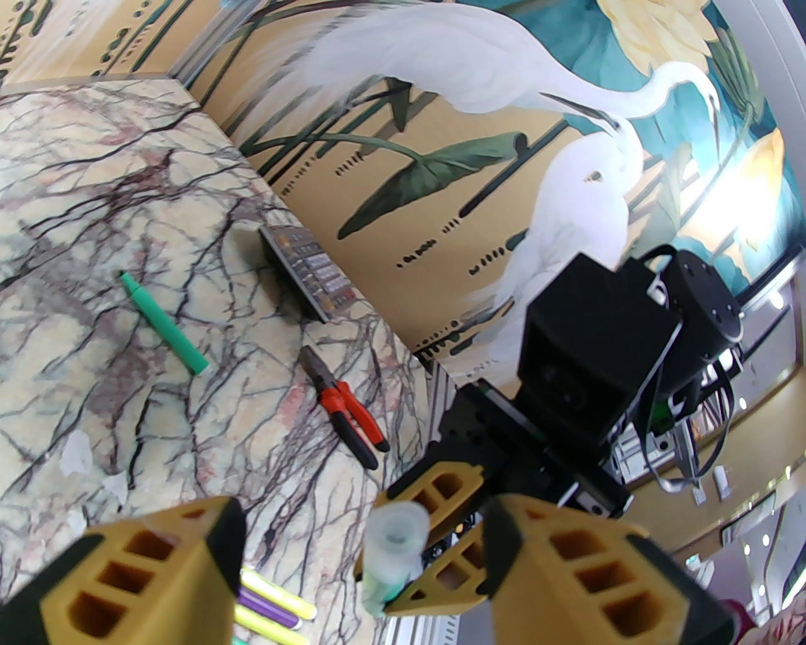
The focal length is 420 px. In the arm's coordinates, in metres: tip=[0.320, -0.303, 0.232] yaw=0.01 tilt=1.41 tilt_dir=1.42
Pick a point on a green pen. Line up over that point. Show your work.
Green pen: at (160, 321)
Spot straight below the gripper: (107, 571)
Error right in the picture ≈ -0.021 m (as if seen from straight overhead; perspective puts the point's pixel right of the landing spot)
Error up in the picture ≈ 0.213 m
Picture right, in the arm's axes = (cos(yaw), sin(yaw)) = (cos(0.01), sin(0.01)) = (1.000, 0.010)
Picture up, in the arm's axes = (-sin(yaw), cos(yaw)) = (-0.010, 1.000)
Move = error right × picture right + error up × picture up = -0.021 × (1.000, 0.010) + 0.213 × (-0.010, 1.000) = (-0.023, 0.213) m
New position = tip + move = (0.320, -0.303) + (-0.023, 0.213) = (0.297, -0.090) m
Distance to move = √((-0.023)² + 0.213²) = 0.214 m
Lined up before moving (within 0.02 m)? 0.214 ≥ 0.02, so no
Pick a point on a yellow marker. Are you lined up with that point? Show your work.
Yellow marker: at (255, 583)
Spot straight below the gripper: (107, 571)
Error right in the picture ≈ 0.111 m
Error up in the picture ≈ 0.025 m (as if seen from straight overhead; perspective puts the point's pixel below the landing spot)
Picture right, in the arm's axes = (cos(yaw), sin(yaw)) = (cos(0.01), sin(0.01)) = (1.000, 0.010)
Picture up, in the arm's axes = (-sin(yaw), cos(yaw)) = (-0.010, 1.000)
Move = error right × picture right + error up × picture up = 0.111 × (1.000, 0.010) + 0.025 × (-0.010, 1.000) = (0.111, 0.026) m
New position = tip + move = (0.320, -0.303) + (0.111, 0.026) = (0.431, -0.277) m
Distance to move = √(0.111² + 0.026²) = 0.114 m
Lined up (within 0.02 m)? 0.114 ≥ 0.02, so no
